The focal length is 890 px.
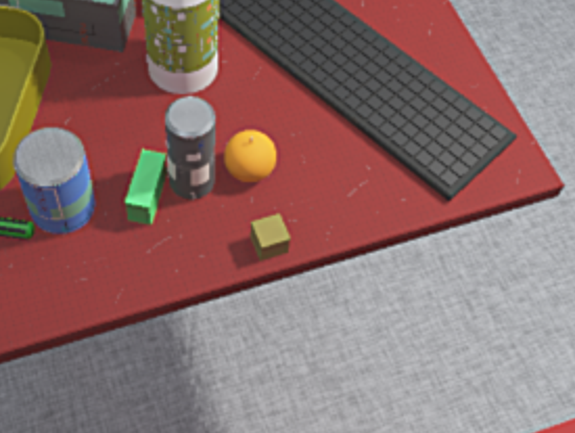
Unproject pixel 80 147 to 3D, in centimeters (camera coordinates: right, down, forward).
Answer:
(-21.8, -7.3, 92.2)

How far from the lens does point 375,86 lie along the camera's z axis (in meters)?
1.11

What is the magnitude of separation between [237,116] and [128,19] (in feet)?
0.64

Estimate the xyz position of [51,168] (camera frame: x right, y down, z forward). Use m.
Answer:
(-0.245, -0.050, 0.905)

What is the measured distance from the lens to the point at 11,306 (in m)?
0.94

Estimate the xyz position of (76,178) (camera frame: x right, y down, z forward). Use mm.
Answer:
(-221, -39, 916)

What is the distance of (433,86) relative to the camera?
1.12 metres

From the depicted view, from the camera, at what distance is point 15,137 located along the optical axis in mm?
1006

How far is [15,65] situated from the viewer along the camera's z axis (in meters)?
1.10

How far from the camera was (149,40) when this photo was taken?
104.5cm

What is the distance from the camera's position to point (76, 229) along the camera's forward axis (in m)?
0.99

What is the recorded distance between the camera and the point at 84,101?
108.6 centimetres

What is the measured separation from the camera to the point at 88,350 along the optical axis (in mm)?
1837
